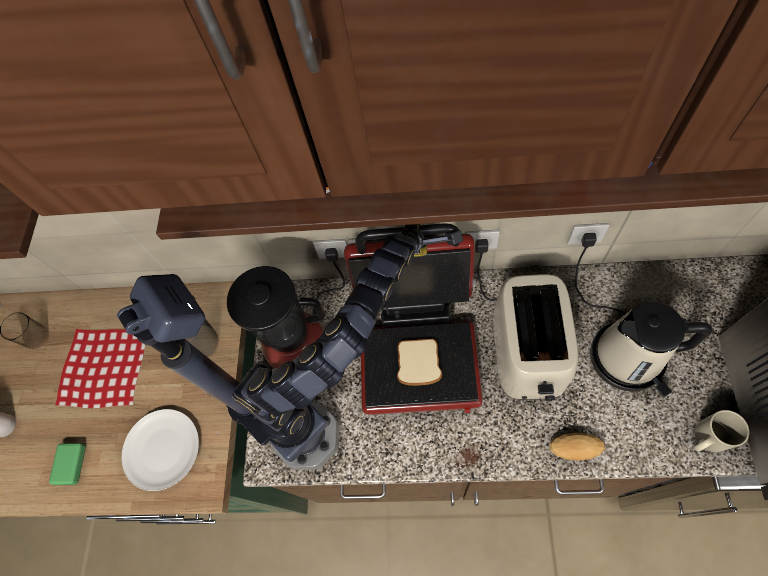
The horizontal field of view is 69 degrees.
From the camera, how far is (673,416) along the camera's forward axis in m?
1.333

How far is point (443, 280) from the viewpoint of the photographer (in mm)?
1320

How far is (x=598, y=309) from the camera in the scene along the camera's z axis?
146.5 centimetres

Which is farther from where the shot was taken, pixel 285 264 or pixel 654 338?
pixel 285 264

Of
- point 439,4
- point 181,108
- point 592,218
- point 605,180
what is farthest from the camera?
point 592,218

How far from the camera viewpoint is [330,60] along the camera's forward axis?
1.597 ft

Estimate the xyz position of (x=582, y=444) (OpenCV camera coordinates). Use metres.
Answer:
(0.459, 0.362, 1.284)

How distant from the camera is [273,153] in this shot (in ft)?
1.970

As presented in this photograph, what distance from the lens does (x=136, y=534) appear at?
2.204 meters

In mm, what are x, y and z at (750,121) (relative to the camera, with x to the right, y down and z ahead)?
(369, -168, 559)

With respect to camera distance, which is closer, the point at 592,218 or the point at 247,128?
the point at 247,128

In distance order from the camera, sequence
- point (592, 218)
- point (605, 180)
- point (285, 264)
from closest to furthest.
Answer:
point (605, 180)
point (592, 218)
point (285, 264)

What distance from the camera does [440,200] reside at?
94.7cm

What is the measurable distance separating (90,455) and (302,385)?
2.966 ft

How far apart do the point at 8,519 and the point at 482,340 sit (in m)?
2.137

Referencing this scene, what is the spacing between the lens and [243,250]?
1.438 m

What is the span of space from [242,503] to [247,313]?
750mm

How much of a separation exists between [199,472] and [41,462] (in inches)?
16.80

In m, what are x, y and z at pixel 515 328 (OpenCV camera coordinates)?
(0.300, 0.092, 1.266)

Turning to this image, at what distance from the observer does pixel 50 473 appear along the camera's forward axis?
141.6 centimetres

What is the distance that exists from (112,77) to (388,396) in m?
1.014

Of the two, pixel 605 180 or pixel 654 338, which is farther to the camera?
pixel 654 338

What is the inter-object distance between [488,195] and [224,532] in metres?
1.844
